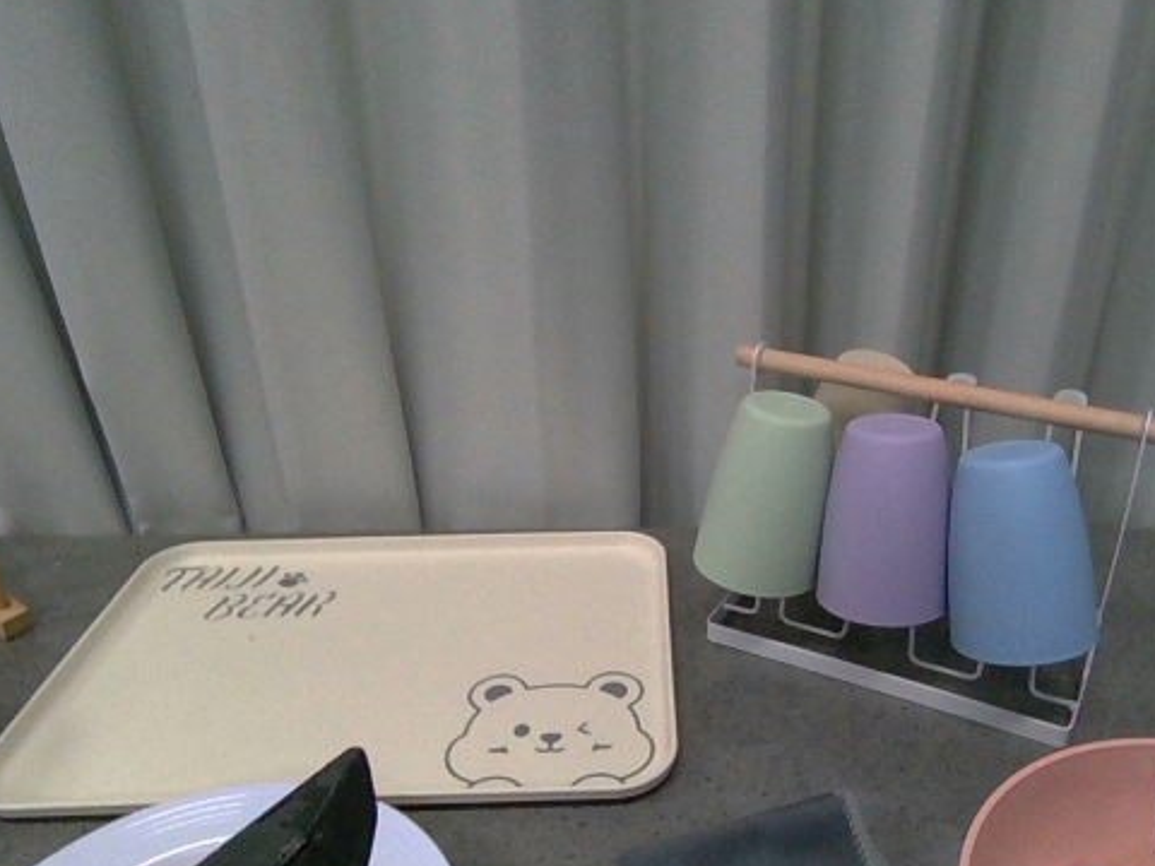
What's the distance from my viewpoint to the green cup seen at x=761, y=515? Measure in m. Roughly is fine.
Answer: 0.57 m
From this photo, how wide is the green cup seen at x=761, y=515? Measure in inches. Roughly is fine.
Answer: 3 in
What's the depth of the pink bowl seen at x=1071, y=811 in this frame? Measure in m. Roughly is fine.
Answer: 0.40 m
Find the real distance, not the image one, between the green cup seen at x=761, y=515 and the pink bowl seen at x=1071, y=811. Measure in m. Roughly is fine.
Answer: 0.24 m
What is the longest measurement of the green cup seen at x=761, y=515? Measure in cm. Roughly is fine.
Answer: 12 cm
